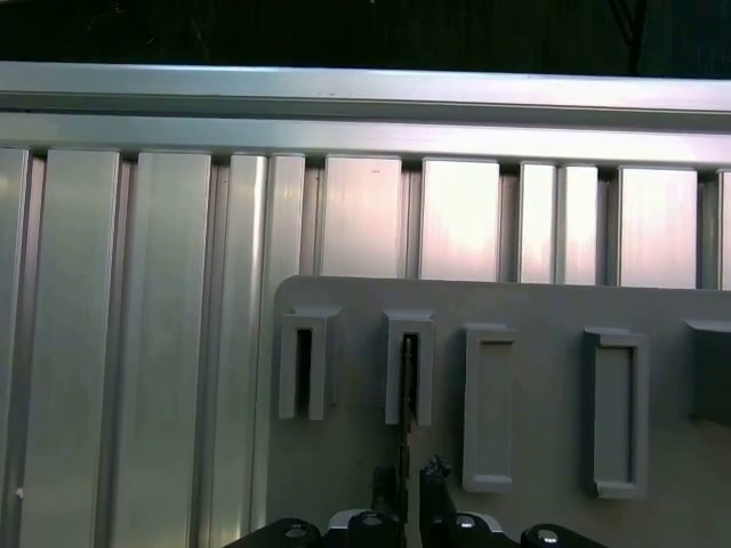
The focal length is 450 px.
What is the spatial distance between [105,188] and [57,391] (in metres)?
0.085

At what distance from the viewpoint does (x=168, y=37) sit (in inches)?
37.43

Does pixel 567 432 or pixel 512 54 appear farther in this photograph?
pixel 512 54

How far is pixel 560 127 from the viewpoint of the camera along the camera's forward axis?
7.17 inches

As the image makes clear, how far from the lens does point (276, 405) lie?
0.177 m

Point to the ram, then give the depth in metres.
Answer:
(406, 383), 0.154 metres

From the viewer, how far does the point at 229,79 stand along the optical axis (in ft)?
0.603

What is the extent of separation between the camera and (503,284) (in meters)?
0.174

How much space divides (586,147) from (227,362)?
168mm

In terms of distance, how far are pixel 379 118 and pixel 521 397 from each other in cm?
12.3

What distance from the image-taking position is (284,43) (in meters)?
0.936

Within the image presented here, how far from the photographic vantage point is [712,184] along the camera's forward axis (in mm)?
181

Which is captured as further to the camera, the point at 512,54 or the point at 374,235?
the point at 512,54

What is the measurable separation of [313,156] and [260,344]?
0.079 metres

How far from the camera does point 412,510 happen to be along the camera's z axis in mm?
170

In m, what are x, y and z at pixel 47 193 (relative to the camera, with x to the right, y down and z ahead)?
(-0.131, -0.036, 0.185)

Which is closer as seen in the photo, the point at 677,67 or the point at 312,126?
the point at 312,126

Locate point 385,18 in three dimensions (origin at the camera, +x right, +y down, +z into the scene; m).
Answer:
(0.045, -0.542, 0.931)
